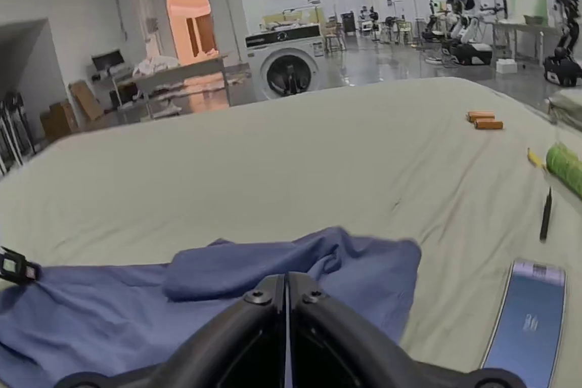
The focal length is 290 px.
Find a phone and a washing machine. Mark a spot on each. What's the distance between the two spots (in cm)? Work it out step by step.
Phone: pixel (529, 293), depth ≈ 20.5 cm
Washing machine: pixel (286, 58), depth ≈ 219.1 cm
Difference in the image plane ≈ 92.9 cm
Depth difference = 219.1 - 20.5 = 198.6 cm
Total distance = √(difference in the image plane² + depth difference²) = √(92.9² + 198.6²) = 219.3 cm
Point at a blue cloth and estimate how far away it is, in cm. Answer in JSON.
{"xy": [100, 319], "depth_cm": 26.7}
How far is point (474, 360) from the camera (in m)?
0.175
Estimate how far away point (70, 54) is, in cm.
452.3
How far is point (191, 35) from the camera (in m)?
7.018
